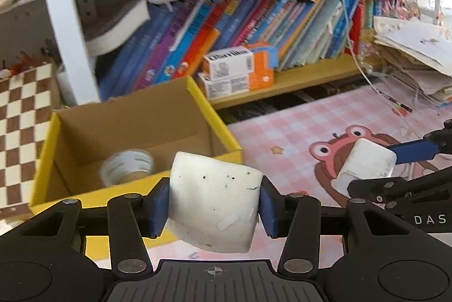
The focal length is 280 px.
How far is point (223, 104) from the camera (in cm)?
54.2
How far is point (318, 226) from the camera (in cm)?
7.7
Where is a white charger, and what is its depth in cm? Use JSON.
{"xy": [364, 165], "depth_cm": 20.9}
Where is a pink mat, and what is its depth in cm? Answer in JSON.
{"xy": [295, 125], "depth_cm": 51.6}
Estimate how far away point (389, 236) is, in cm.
6.4
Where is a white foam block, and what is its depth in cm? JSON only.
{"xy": [214, 203], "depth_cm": 12.8}
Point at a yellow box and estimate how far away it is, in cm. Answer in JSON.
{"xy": [64, 167], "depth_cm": 37.5}
